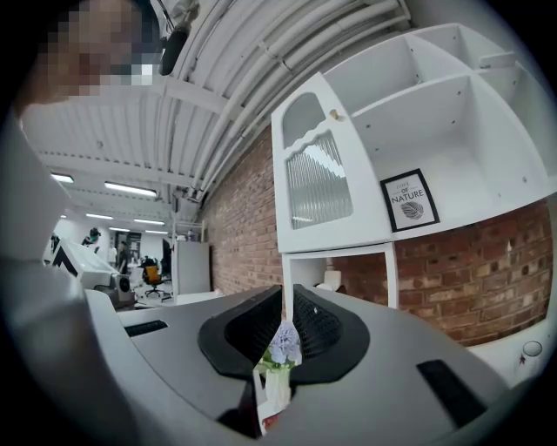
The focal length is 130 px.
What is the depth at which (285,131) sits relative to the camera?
444mm

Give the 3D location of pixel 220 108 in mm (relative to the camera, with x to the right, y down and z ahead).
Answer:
(-655, -1176, 1054)

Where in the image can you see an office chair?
[154, 273]

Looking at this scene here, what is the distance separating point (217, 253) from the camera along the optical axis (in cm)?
182.7

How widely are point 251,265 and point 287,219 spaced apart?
2.802 ft

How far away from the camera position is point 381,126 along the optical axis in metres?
0.277

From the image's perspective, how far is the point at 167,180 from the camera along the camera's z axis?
2.125 metres

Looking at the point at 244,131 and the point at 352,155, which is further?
the point at 244,131

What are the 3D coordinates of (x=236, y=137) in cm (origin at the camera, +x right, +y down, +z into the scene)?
(-54.2, -96.5, 132.9)

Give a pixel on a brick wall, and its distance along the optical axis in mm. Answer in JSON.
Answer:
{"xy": [244, 219], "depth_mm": 1264}

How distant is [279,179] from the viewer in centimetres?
42.9

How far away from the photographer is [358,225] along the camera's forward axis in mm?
233

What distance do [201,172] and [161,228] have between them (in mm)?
3744

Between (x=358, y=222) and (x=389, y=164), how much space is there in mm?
349

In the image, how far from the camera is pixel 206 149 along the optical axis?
1359 mm

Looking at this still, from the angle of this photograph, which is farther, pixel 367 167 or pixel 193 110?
pixel 193 110

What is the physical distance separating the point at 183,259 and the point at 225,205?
1.072m

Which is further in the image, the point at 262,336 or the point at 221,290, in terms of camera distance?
the point at 221,290

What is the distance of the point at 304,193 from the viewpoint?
349mm
